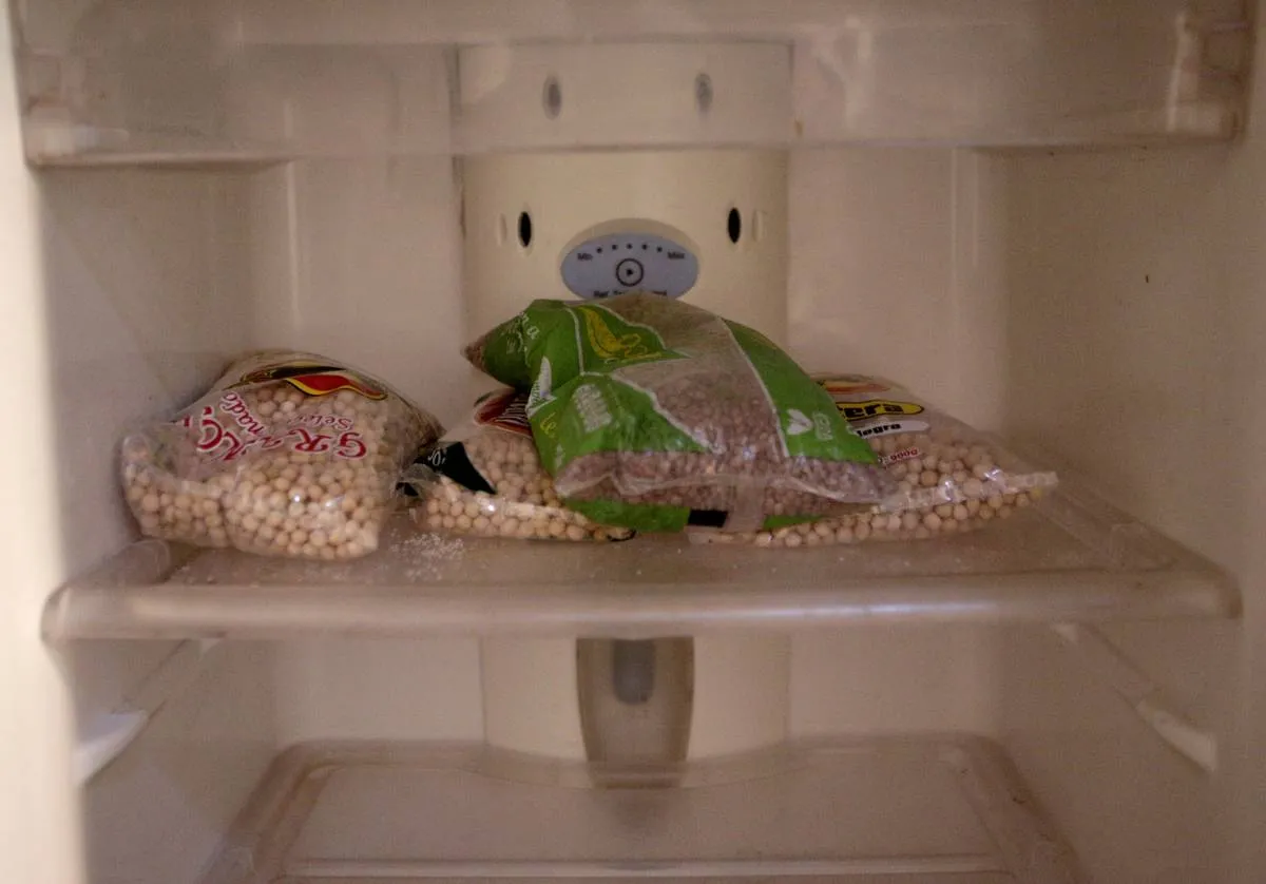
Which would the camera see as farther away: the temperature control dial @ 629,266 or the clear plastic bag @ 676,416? the temperature control dial
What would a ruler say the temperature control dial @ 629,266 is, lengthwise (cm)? about 7.1 cm
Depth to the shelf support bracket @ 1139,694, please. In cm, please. about 84.2 cm
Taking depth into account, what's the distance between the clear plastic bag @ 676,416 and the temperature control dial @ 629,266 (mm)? about 186 mm
